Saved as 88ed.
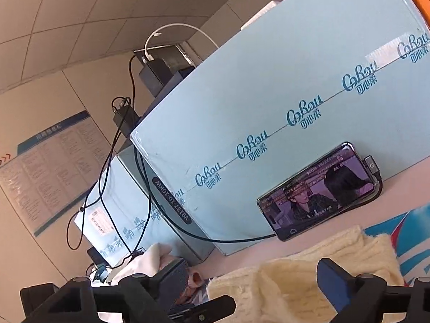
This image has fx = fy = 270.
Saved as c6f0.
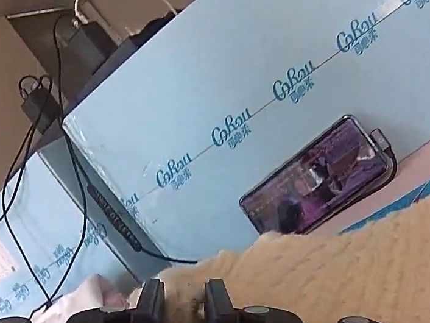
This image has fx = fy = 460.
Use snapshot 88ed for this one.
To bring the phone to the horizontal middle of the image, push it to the left.
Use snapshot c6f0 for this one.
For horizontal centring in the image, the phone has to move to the left.
